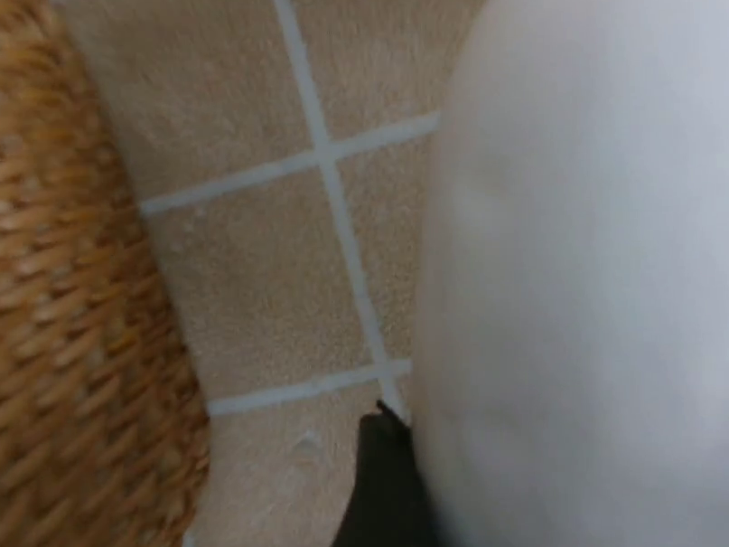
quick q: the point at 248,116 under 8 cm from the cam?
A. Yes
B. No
B
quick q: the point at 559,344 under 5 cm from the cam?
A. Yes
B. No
B
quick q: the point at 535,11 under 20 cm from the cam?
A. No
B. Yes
B
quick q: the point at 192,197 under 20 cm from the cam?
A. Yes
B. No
A
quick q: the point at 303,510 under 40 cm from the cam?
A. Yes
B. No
A
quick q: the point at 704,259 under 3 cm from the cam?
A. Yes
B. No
B
